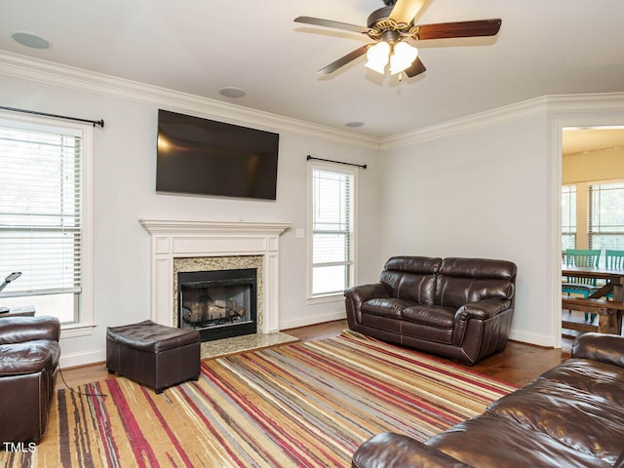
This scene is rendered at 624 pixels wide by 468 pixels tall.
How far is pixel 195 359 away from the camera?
10.4ft

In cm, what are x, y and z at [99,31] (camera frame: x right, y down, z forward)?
(-157, -150, 280)

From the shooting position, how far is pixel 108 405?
8.91 feet

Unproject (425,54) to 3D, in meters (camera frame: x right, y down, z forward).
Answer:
(0.95, -1.50, 3.15)

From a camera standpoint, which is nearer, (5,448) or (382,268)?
(5,448)

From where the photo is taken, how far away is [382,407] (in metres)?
2.74

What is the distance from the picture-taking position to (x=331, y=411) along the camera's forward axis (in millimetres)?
2662

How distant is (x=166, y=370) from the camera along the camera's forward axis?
2.95m

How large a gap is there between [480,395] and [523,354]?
54.1 inches

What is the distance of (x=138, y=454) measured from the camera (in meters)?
2.11

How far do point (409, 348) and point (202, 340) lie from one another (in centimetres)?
231

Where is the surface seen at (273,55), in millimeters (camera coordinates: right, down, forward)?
(-324, -1507, 3191)

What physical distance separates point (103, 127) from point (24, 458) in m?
2.80

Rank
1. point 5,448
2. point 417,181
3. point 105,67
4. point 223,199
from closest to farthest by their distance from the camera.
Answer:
point 5,448 < point 105,67 < point 223,199 < point 417,181

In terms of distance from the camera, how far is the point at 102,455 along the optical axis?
2.09m

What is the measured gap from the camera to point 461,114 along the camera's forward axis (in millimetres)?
4773

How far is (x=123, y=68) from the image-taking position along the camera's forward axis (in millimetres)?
3445

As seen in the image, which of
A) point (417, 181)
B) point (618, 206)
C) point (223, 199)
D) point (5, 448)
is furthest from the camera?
point (618, 206)

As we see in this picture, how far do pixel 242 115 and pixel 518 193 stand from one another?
3397 millimetres

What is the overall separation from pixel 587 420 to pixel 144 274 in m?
3.70

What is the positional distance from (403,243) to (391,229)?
31 centimetres

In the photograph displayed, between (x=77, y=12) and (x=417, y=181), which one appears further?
(x=417, y=181)

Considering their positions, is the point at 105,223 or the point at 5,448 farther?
the point at 105,223
